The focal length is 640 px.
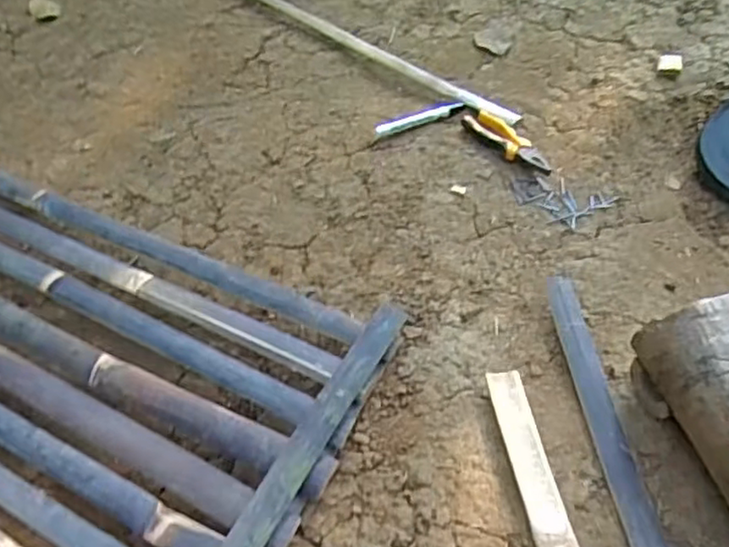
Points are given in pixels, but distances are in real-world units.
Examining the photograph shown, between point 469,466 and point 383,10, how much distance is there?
2.877 ft

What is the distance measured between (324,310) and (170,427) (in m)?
0.201

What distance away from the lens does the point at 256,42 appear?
111.4 centimetres

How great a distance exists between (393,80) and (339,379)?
574mm

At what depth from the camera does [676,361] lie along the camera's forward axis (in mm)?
541

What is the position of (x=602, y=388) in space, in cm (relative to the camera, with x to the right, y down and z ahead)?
(22.5, 10.9, 62.3)

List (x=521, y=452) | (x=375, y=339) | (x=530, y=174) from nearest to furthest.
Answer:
(x=521, y=452) < (x=375, y=339) < (x=530, y=174)

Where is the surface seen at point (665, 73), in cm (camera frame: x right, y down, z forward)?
(45.1, -30.1, 99.2)

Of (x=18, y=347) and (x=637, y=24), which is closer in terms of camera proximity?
(x=18, y=347)

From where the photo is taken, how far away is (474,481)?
58.2 centimetres

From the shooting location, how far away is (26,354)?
67.4 cm

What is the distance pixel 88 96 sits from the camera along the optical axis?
1.034 m

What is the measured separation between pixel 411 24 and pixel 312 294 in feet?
2.056

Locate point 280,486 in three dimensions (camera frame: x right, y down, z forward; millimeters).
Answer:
(-74, 188, 560)

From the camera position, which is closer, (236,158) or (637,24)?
(236,158)

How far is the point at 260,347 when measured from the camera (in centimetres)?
69.1

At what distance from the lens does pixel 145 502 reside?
0.564 metres

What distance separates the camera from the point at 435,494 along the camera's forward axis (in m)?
0.575

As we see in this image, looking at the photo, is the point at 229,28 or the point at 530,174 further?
the point at 229,28

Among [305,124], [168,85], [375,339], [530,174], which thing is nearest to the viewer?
[375,339]

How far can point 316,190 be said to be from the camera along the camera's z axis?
855 millimetres

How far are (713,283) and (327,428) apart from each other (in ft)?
1.574

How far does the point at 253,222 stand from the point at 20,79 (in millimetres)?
583
